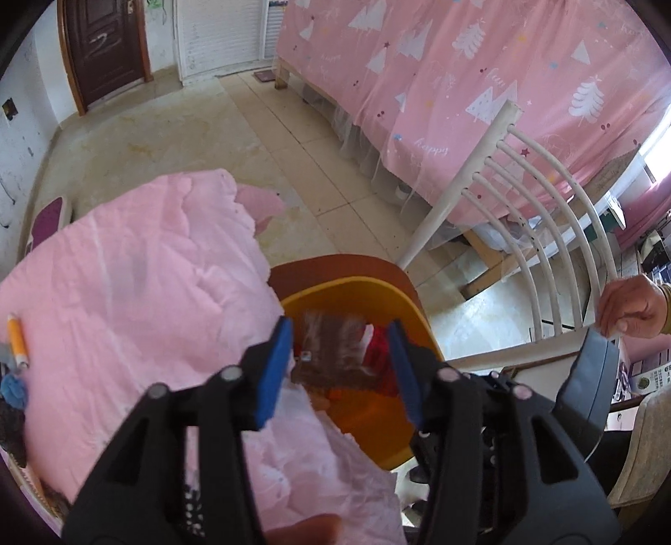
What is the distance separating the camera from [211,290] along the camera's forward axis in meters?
0.156

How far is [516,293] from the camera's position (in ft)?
3.957

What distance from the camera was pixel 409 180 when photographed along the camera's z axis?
105.5cm

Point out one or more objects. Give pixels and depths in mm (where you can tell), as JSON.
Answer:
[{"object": "red cloth", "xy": [378, 348]}, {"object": "blurred brown wrapper", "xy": [331, 348]}, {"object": "bin", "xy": [378, 294], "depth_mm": 330}]

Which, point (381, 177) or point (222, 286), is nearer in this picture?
point (222, 286)

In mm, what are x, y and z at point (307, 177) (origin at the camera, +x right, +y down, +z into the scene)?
(-161, -438, 1247)

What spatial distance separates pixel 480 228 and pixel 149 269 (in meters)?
1.017

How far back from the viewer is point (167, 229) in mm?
164

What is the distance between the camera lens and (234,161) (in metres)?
1.217

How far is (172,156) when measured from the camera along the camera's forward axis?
1165 millimetres

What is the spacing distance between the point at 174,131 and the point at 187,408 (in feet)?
5.954

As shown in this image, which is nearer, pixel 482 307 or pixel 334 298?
pixel 334 298

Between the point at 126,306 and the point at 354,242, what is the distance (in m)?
1.024

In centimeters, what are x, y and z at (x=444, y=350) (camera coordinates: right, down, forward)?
(44.0, 36.1, 97.9)

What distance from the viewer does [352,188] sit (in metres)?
1.270

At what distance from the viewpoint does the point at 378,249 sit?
1134 mm

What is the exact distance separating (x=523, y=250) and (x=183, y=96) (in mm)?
2412

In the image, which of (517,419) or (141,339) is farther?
(141,339)
